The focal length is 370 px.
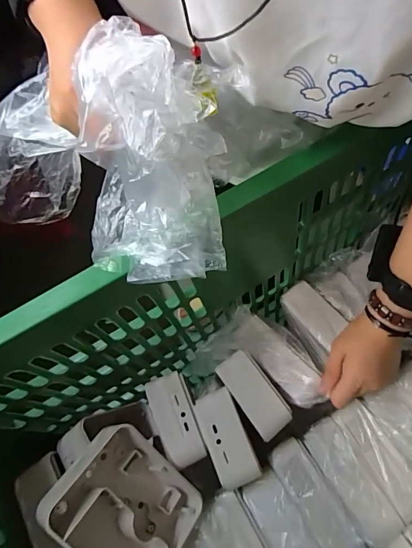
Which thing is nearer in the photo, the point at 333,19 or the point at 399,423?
the point at 333,19

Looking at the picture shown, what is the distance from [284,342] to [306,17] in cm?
34.6

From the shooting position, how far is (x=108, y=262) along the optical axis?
286 millimetres

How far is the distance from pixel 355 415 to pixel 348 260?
19.2 cm

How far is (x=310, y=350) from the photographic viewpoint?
0.441m

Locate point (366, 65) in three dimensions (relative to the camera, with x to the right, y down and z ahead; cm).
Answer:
(8.6, -11.2, 18.2)

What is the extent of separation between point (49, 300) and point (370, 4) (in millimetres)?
272

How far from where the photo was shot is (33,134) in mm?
322

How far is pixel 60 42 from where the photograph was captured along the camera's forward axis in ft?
0.869

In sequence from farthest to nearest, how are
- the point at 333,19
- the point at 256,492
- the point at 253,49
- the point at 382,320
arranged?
the point at 256,492 > the point at 382,320 > the point at 253,49 > the point at 333,19

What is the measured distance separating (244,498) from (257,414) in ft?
0.283

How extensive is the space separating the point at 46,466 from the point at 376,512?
344mm

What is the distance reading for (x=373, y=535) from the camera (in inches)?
14.98

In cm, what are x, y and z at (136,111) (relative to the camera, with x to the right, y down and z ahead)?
(-4.0, -9.7, 21.9)

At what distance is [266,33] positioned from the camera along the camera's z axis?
192mm

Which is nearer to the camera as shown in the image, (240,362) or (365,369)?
(365,369)

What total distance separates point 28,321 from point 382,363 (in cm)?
33.6

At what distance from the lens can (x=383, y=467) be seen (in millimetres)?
399

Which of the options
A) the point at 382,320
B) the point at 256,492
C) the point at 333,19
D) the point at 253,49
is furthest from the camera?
the point at 256,492

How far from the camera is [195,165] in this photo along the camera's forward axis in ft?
0.924

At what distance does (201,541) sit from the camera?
392 millimetres

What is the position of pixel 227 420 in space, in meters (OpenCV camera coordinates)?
(0.025, 0.155, 0.409)
